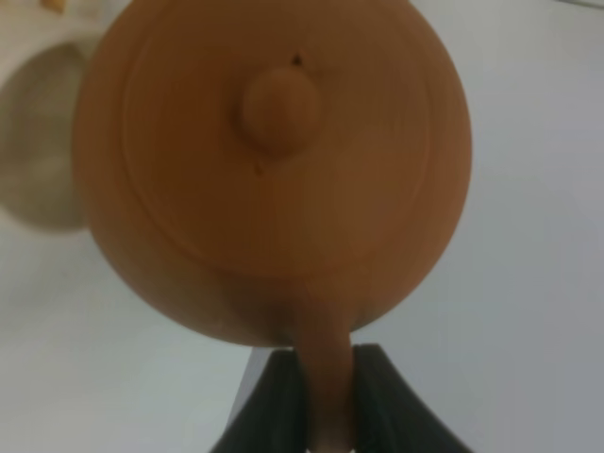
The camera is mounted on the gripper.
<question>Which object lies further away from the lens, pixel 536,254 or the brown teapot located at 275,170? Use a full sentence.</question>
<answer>Of pixel 536,254 and the brown teapot located at 275,170, the more remote from the camera is pixel 536,254.</answer>
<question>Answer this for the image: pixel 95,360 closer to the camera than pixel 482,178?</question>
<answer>yes</answer>
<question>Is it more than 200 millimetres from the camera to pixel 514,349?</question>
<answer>yes</answer>
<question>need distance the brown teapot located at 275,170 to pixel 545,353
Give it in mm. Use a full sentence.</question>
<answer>Taking depth into account, the brown teapot located at 275,170 and pixel 545,353 are 259 millimetres apart.</answer>
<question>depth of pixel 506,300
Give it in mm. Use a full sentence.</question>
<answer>Pixel 506,300 appears at a camera distance of 314 millimetres.</answer>
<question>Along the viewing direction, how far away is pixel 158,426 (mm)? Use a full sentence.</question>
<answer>The estimated depth of pixel 158,426 from the camera is 301 millimetres.</answer>
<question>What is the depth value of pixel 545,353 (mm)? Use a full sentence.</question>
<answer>The scene depth at pixel 545,353 is 322 millimetres.</answer>
